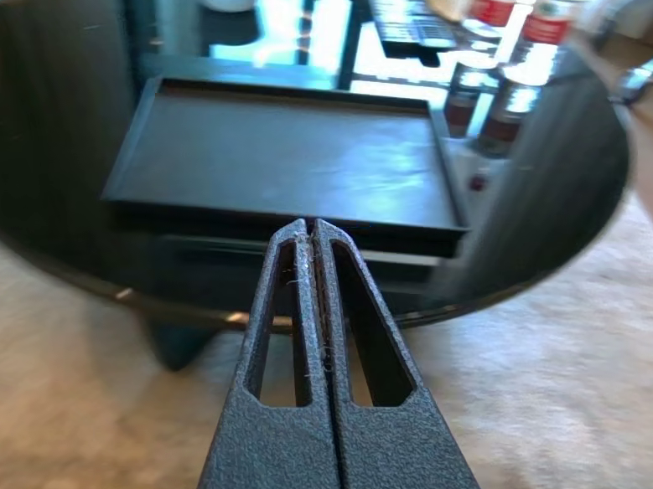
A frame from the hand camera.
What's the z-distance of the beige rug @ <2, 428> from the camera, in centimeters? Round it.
It's roughly 77 cm from the lens.

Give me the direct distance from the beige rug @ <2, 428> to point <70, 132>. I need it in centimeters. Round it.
Somewhere around 49 cm.

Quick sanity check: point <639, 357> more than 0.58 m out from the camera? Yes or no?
Yes.

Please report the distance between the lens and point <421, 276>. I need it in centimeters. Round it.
Depth: 51 cm.

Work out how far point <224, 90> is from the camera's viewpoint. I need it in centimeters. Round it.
I'd estimate 68 cm.

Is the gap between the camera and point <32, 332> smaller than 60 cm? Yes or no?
No.

